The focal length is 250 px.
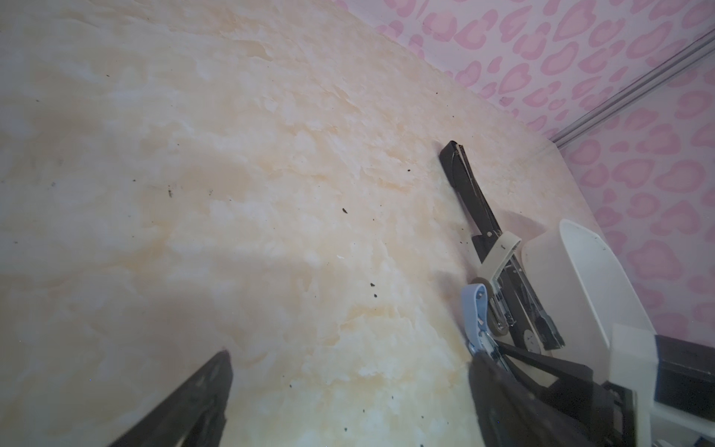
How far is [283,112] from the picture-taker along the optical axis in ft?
0.90

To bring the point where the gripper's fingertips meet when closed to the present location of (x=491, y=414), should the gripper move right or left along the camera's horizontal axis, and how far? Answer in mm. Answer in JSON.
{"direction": "right", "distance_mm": 47}

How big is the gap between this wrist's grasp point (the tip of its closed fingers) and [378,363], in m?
0.13

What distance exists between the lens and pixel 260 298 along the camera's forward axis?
0.18 meters

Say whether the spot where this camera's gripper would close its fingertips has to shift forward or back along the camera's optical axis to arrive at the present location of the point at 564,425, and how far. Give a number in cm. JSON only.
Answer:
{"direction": "back", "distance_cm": 3.3}

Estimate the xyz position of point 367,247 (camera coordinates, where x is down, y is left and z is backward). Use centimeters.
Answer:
(2.3, -1.9, -25.1)

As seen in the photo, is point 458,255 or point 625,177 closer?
point 458,255

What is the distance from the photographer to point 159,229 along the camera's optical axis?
0.17 meters

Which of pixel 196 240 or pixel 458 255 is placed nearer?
pixel 196 240

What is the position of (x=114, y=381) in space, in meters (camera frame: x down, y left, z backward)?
(0.079, 0.125, -0.133)

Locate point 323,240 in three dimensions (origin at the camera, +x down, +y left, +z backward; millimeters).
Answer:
(15, 23, -230)

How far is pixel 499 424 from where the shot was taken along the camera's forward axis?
0.08 m

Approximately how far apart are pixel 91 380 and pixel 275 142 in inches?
8.02

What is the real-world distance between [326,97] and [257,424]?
0.32 m

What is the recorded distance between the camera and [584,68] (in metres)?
0.60

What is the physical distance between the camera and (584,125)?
0.72 metres

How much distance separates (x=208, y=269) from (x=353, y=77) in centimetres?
32.2

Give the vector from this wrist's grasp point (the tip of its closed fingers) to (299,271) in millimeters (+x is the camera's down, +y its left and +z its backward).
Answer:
(-13, 40, -113)

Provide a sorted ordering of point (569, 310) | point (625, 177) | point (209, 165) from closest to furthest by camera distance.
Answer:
1. point (209, 165)
2. point (569, 310)
3. point (625, 177)

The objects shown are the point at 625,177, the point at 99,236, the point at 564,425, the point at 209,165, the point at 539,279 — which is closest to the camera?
the point at 564,425

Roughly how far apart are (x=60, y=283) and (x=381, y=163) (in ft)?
0.95

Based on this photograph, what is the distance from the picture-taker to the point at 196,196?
0.630 ft

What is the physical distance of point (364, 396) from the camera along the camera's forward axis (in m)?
0.19

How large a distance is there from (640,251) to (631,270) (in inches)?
1.86

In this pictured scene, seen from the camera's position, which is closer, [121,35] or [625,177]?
[121,35]

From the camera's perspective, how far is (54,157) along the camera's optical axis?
16.1 centimetres

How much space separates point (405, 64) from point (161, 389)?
54.4 cm
